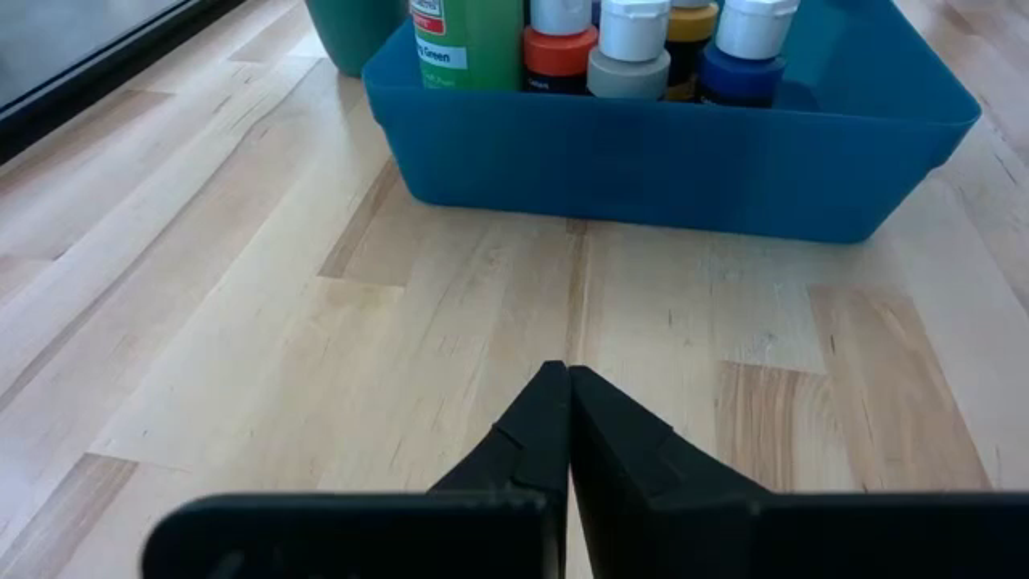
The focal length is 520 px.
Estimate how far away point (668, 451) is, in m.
0.068
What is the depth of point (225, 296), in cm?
23.5
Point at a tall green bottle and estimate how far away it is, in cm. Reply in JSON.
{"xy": [365, 31], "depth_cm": 35.5}
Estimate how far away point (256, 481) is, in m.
0.177
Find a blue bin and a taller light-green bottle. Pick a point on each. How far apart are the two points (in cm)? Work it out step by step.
Blue bin: at (801, 169), depth ≈ 21.6 cm
Taller light-green bottle: at (467, 29), depth ≈ 20.9 cm
Gap in the image plane ≈ 14.9 cm
Depth gap = 21.6 - 20.9 = 0.7 cm
Straight-line distance = sqrt(gap in the image plane^2 + depth gap^2) = sqrt(14.9^2 + 0.7^2) = 14.9 cm
